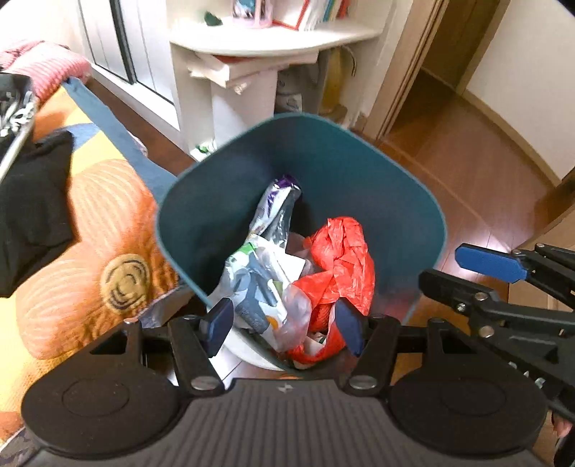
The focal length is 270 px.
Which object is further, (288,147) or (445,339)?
(288,147)

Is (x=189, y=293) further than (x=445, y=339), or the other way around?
(x=189, y=293)

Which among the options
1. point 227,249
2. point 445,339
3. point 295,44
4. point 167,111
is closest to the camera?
point 445,339

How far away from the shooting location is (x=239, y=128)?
0.68 m

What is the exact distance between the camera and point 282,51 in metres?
0.43

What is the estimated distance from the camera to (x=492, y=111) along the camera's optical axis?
124.3 cm

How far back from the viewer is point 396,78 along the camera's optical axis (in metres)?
0.70

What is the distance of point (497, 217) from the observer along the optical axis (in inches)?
33.53

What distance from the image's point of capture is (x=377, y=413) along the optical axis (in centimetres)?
4.8

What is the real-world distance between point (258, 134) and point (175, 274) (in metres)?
0.20

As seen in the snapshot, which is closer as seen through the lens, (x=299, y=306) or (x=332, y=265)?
(x=299, y=306)

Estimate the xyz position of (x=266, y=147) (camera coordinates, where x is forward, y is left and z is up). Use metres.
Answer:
(0.296, 0.021, 0.107)

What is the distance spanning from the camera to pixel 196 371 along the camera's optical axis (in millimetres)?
64

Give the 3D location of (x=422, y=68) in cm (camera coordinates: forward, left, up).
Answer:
(140.0, -94.5, 118.6)

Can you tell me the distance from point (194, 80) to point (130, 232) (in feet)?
1.68

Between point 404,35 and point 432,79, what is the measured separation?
3.606ft

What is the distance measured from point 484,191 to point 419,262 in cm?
100.1

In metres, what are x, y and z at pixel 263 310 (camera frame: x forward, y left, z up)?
(0.246, 0.021, -0.066)

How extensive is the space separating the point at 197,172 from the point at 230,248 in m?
0.15

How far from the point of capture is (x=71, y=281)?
0.23 metres

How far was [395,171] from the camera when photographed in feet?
0.84

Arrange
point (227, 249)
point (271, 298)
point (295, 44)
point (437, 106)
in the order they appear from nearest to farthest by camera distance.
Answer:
point (271, 298)
point (227, 249)
point (295, 44)
point (437, 106)

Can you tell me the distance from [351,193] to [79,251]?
1.090 ft
